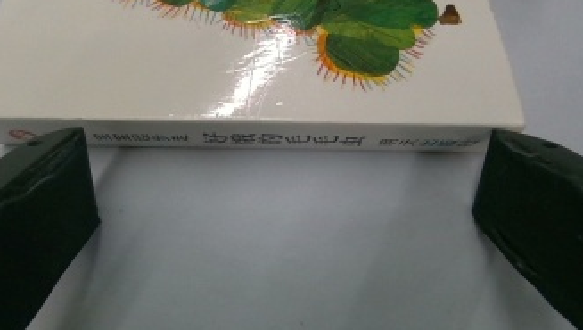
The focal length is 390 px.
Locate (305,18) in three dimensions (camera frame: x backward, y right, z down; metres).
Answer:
(-0.097, 0.003, -0.037)

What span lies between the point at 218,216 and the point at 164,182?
16 mm

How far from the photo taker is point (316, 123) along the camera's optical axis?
8.8 centimetres

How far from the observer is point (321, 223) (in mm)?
96

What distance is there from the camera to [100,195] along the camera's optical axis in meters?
0.093

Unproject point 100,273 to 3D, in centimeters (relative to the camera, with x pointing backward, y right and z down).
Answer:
(-8.7, -4.4, 2.5)

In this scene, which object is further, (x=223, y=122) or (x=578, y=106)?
(x=578, y=106)

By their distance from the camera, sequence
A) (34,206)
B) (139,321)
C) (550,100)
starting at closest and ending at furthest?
(34,206), (139,321), (550,100)

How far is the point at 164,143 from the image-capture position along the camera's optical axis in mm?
94

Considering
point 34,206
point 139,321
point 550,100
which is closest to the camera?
point 34,206

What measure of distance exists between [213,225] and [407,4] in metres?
0.075

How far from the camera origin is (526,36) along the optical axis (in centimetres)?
12.2

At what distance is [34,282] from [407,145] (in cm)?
8.4

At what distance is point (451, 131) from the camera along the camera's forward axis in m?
0.093

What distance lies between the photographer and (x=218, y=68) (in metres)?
0.090

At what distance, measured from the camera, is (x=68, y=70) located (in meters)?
0.087

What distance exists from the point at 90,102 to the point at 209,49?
0.100ft

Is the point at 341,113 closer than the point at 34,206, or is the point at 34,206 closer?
the point at 34,206

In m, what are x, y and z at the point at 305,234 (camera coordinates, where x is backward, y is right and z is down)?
(-0.094, 0.003, 0.017)

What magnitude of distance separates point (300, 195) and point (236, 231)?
1.8cm

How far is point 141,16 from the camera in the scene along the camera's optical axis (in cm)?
9.3

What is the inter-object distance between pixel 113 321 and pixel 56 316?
0.042 feet

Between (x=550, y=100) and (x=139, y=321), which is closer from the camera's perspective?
(x=139, y=321)
